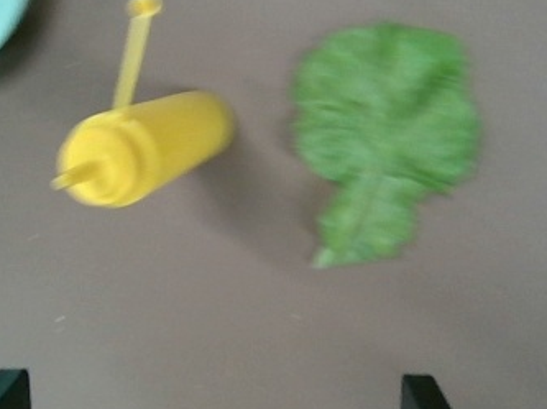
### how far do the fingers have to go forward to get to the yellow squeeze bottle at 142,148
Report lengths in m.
The along-axis distance from the fingertips to the yellow squeeze bottle at 142,148 works out to 0.152 metres.

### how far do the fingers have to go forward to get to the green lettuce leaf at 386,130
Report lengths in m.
The along-axis distance from the fingertips to the green lettuce leaf at 386,130 works out to 0.252 metres.

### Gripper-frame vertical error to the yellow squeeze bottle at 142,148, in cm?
The TCP, moving up or down in the end effector's frame to center on the yellow squeeze bottle at 142,148, needs to go 4.7 centimetres up.

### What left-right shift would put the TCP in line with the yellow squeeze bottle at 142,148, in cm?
Relative to the jaws, the side-to-side position of the yellow squeeze bottle at 142,148 is 4.7 centimetres to the left.

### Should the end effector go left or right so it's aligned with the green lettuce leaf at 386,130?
Horizontally, the green lettuce leaf at 386,130 is offset from the gripper to the right.

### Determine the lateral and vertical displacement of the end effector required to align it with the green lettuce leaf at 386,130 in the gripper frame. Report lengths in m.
In the tool frame, pointing the fingers straight at the green lettuce leaf at 386,130 calls for a shift of 0.092 metres to the right and 0.048 metres up.

